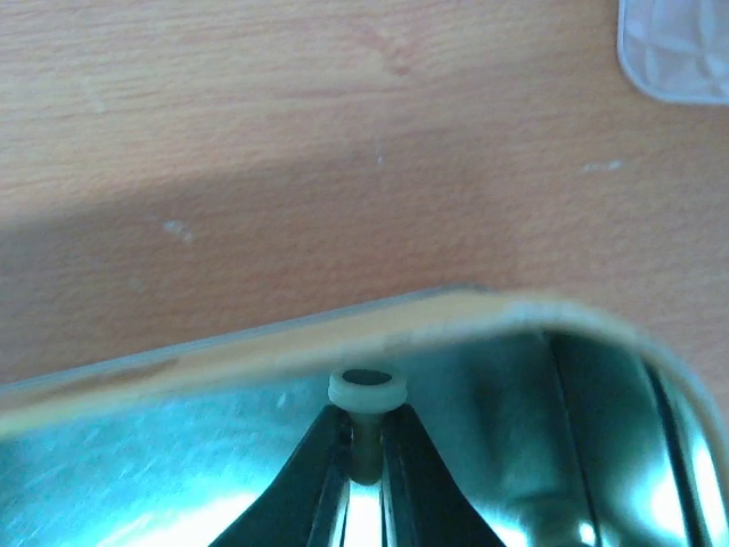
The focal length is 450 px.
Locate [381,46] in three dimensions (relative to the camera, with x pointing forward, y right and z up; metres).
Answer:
(0.108, 0.004, 0.055)

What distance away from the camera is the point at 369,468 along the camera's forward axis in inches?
3.25

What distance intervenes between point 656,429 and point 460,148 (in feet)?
0.26

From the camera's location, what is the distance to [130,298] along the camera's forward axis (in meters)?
0.11

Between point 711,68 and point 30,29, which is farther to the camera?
point 30,29

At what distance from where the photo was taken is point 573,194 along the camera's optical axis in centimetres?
10.4

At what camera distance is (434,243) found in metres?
0.11

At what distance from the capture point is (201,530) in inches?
4.24

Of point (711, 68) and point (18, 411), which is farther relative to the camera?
point (18, 411)

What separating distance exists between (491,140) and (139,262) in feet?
0.30

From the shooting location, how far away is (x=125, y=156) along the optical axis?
11.2 cm

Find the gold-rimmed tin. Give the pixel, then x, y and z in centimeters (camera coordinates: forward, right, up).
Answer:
[342, 336], at (10.6, -0.5, -1.5)

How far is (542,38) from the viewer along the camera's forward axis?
4.15 inches

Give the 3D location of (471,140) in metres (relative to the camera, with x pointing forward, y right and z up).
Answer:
(0.106, 0.026, 0.031)

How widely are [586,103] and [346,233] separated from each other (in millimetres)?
64

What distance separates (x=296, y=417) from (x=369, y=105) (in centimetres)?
7.7

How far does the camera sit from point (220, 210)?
4.32 inches
